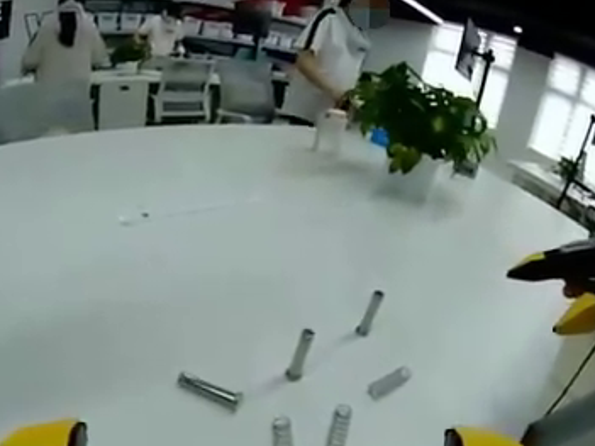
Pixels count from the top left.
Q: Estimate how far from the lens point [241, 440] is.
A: around 24.5 cm
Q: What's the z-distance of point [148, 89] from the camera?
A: around 264.3 cm
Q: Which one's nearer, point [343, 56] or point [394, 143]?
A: point [394, 143]
